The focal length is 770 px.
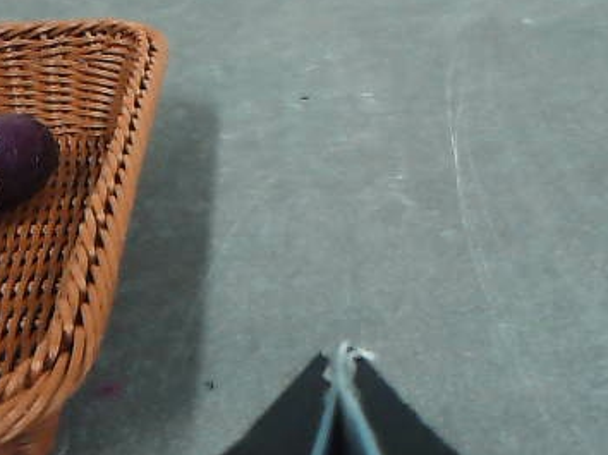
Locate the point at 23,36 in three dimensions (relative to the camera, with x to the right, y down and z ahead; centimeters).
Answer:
(-14.5, -9.9, 41.2)

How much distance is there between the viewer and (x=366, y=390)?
0.11m

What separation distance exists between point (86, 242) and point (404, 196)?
0.18 metres

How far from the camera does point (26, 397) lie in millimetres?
207

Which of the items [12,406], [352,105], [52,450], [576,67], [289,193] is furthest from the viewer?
[576,67]

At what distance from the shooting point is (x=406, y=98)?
48.8 cm

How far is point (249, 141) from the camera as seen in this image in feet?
1.47

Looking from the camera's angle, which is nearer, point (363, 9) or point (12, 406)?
point (12, 406)

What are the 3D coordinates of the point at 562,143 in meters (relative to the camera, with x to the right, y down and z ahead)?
(0.146, -0.048, 0.431)

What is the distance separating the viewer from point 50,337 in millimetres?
226

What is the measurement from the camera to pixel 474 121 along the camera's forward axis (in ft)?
1.50

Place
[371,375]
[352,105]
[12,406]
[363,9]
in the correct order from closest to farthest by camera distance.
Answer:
[371,375], [12,406], [352,105], [363,9]

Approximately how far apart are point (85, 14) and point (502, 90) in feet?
1.11

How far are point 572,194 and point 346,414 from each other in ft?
1.02

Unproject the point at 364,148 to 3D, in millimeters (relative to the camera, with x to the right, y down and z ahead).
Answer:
(35, -45, 437)

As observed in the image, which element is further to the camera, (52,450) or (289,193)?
(289,193)

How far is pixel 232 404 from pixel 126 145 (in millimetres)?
116

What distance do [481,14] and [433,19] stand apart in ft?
0.14

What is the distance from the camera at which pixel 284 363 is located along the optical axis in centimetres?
29.8

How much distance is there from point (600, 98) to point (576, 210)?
0.13 metres

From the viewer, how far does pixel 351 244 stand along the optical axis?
0.36 meters

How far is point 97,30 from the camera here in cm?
41.4

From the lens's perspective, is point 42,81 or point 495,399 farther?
point 42,81
